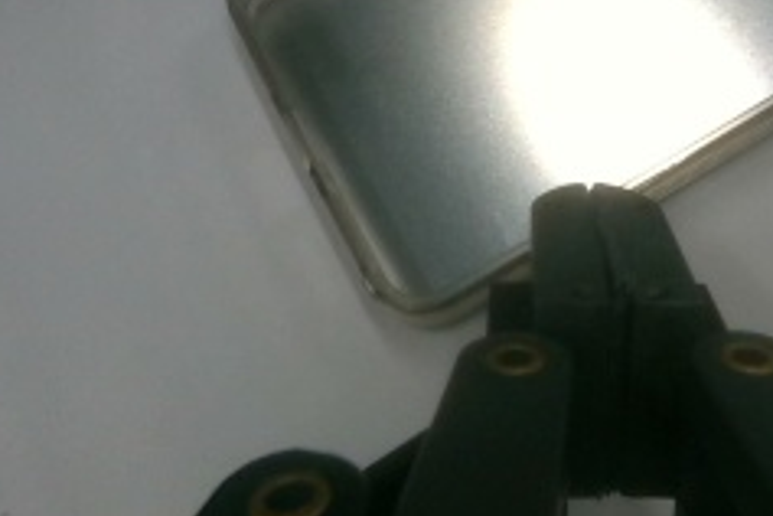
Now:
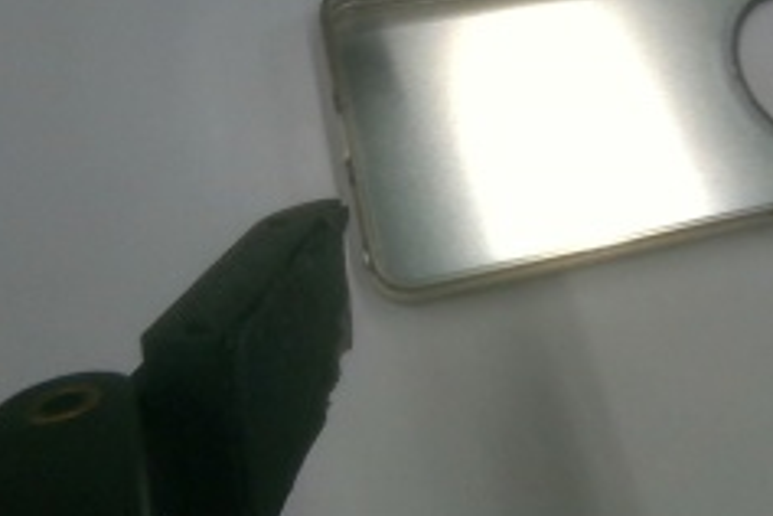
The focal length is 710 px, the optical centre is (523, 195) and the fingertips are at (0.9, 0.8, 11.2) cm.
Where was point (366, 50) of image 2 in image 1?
[305, 32]
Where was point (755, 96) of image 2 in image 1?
out of view
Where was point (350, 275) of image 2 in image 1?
[363, 315]
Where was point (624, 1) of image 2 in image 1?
out of view
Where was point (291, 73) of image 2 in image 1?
[222, 88]
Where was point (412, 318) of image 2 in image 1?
[450, 341]
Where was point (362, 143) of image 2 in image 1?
[327, 144]
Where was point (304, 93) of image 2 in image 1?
[247, 112]
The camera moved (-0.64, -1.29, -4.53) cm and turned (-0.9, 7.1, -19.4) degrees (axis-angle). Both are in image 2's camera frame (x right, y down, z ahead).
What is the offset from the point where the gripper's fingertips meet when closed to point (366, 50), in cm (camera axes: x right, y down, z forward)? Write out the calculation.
Match in image 1: (305, 32)
Lens distortion: small
Corrected for the turn = (305, 32) rotated by (0.9, -7.1, 19.4) degrees = (278, -68)
Shift in y = -68 - 50 = -118 px
Pixels from centre = -68 - 195 = -263 px
Depth = (focal length * move down - pixels from centre * move ahead) / shift = (710 * (-1.29) - (-263) * (-4.53)) / (-118) = (-915.9 - 1191.39) / (-118) = -2107.29 / (-118) = 17.9 cm
Right of the camera = (x - centre x) * depth / focal length = (366 - 523) * 17.9 / 710 = -4.0 cm
Down from the camera = (y - centre y) * depth / focal length = (50 - 195) * 17.9 / 710 = -3.7 cm
From the fingertips = (right, down, depth) - fingertips = (-4.0, -3.7, 17.9) - (0.9, 0.8, 11.2) = (-4.9, -4.5, 6.7) cm
Is that point where the fingertips would close? no
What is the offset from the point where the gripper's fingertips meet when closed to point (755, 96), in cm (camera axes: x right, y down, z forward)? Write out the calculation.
Match in image 1: out of view, so can't triangulate
Estimated depth ~ 19.2 cm
Right of the camera = (x - centre x) * depth / focal length = (755 - 523) * 19.2 / 710 = 6.3 cm
Down from the camera = (y - centre y) * depth / focal length = (96 - 195) * 19.2 / 710 = -2.7 cm
From the fingertips = (right, down, depth) - fingertips = (6.3, -2.7, 19.2) - (0.9, 0.8, 11.2) = (5.4, -3.5, 8.0) cm
Is that point where the fingertips would close? no
